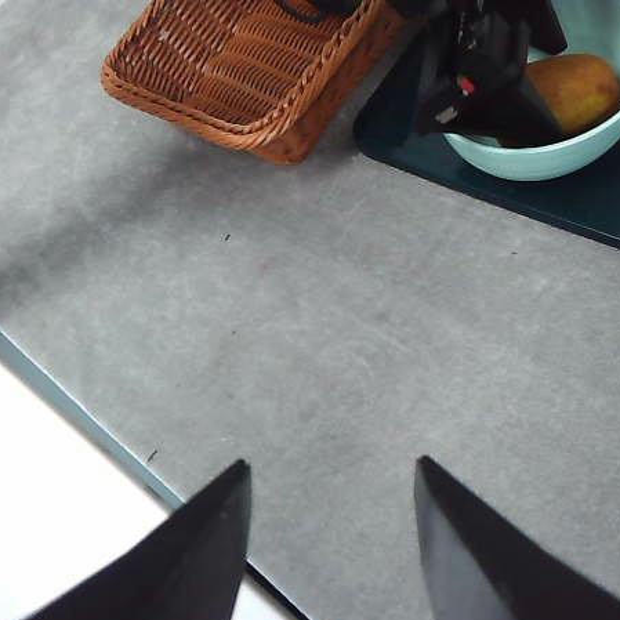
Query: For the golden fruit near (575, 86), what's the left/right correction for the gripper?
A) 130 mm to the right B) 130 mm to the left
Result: A
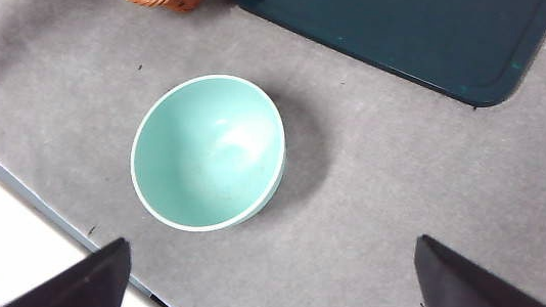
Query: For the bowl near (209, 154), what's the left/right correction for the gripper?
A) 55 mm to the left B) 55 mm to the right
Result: A
